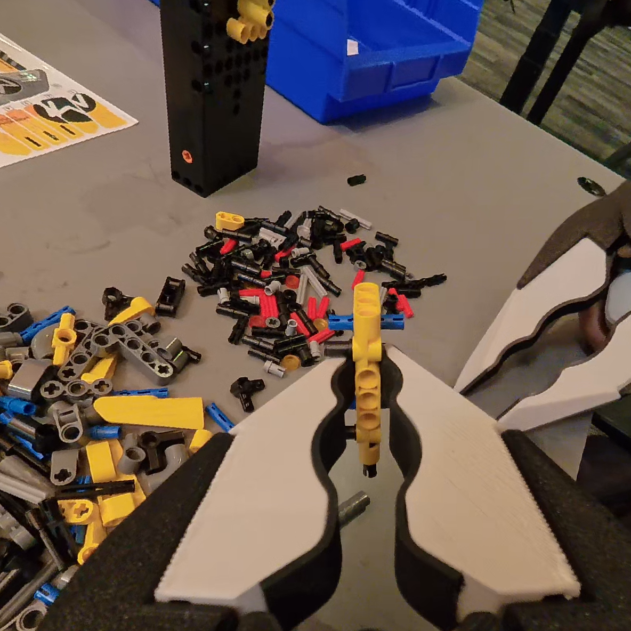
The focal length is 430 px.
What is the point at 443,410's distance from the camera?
0.318ft

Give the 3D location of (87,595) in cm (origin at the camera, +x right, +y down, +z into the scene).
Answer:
(-3.3, 4.2, 6.2)

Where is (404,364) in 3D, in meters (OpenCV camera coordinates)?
(0.026, 0.014, 0.117)

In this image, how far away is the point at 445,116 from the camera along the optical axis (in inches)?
18.45

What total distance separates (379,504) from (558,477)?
11.2 cm

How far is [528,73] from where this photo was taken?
4.880ft

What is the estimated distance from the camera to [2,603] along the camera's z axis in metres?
0.128

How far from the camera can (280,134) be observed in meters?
0.365

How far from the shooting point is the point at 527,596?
0.053 m

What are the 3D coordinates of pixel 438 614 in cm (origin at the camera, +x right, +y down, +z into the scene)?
(2.1, 5.1, 6.3)

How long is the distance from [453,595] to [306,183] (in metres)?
0.301

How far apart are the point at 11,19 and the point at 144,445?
362 mm

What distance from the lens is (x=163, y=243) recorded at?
0.256 meters

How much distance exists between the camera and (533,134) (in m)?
0.503

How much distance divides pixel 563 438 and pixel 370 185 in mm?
230

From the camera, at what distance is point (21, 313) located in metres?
0.203
